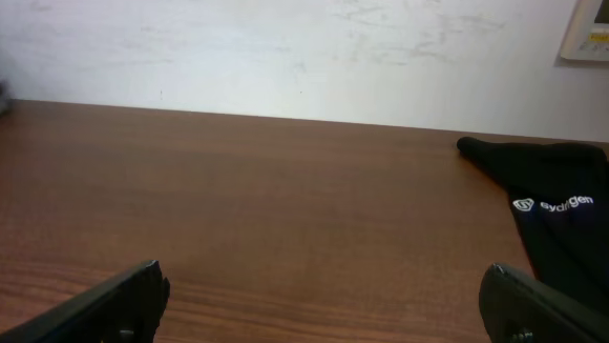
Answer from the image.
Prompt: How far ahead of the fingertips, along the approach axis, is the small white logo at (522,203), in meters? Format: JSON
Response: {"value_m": 0.279}

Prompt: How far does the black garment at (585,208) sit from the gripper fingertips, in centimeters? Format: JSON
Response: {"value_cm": 43.7}

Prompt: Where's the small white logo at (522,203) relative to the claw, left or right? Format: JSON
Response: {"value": "right"}

